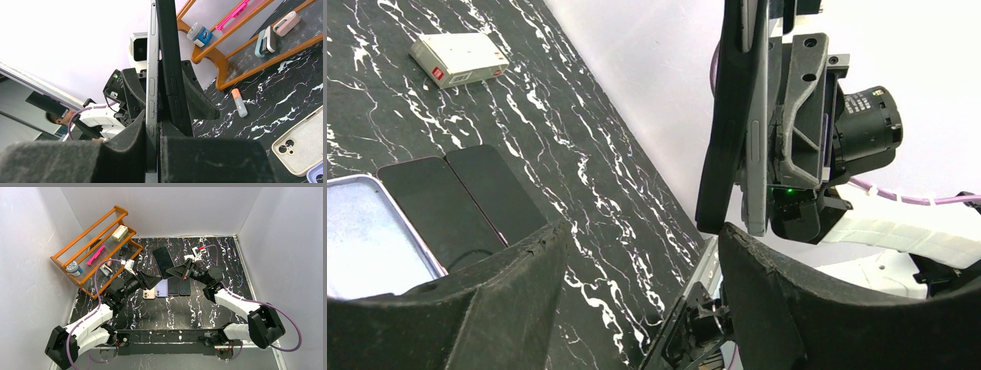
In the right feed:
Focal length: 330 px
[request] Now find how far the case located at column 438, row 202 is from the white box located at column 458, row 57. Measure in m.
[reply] 0.197 m
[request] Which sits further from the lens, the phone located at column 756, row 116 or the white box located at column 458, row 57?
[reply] the white box
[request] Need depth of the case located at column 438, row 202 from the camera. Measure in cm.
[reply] 33.6 cm
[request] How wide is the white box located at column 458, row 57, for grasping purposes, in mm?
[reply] 68 mm
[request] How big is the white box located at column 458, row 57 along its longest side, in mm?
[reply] 116 mm
